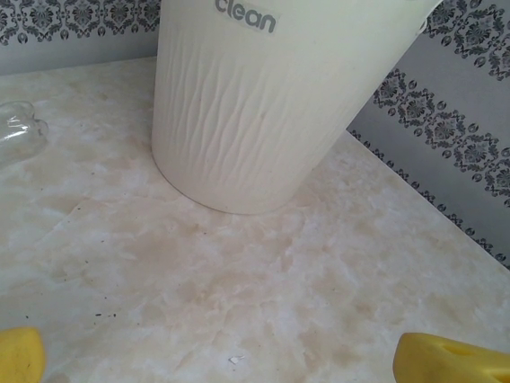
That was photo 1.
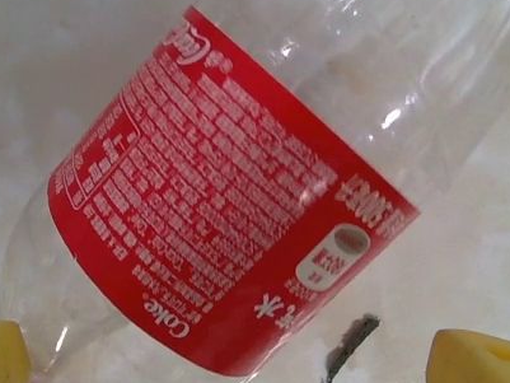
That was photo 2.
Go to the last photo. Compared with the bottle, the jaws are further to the left in the image.
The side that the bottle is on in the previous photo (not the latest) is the left.
